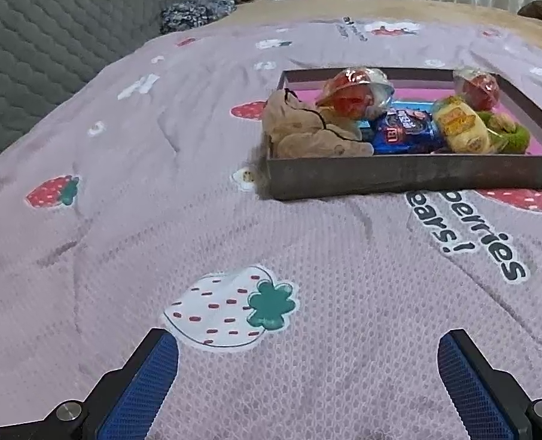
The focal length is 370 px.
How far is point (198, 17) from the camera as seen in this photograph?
1126 millimetres

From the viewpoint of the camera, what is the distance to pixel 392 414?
146 mm

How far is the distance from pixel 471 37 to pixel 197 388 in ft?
2.842

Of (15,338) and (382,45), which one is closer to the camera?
(15,338)

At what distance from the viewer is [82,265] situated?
253 mm

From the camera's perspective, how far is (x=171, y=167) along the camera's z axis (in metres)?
0.353

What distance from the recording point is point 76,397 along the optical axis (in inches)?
6.66

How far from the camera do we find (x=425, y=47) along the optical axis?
592mm

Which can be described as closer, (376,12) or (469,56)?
(469,56)

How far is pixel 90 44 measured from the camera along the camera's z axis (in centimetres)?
77.9

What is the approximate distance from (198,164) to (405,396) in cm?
27.7

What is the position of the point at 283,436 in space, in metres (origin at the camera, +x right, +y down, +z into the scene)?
(0.004, 0.097, 0.146)

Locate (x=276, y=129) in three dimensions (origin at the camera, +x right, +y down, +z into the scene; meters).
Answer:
(0.003, -0.077, 0.308)

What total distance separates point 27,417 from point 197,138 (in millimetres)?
318

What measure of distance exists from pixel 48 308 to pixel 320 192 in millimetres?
231

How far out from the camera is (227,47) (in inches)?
26.92

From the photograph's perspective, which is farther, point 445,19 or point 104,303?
point 445,19

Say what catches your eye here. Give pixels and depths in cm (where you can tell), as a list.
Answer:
- blue card (413, 104)
- tray (425, 176): 28.7 cm
- bedspread (347, 302): 20.6 cm
